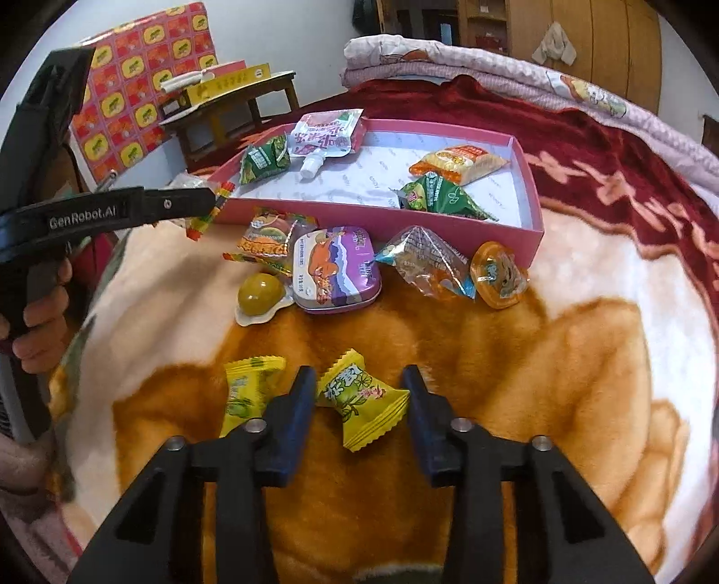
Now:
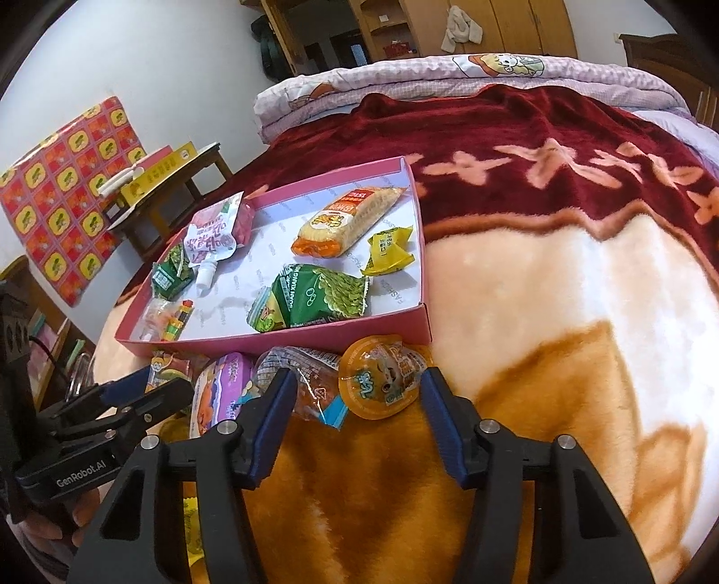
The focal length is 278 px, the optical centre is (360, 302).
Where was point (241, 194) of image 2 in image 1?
[360, 111]
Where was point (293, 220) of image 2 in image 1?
[402, 150]
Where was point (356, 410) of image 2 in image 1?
[481, 292]
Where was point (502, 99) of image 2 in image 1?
[582, 125]
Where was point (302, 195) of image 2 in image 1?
[416, 133]
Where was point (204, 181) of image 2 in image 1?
[267, 105]
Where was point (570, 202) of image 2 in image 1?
[627, 221]
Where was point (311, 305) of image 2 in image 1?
[454, 203]
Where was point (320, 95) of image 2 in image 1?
[412, 59]
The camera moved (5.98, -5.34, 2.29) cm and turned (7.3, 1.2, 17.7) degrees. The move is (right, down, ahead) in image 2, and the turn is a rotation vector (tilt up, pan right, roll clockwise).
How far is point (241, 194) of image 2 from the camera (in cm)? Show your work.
In image 1: (360, 111)
Lens distortion: too large to triangulate
Estimated depth: about 24.4 cm
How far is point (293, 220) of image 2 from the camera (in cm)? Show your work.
In image 1: (402, 150)
Lens distortion: too large to triangulate
Estimated depth: about 26.2 cm
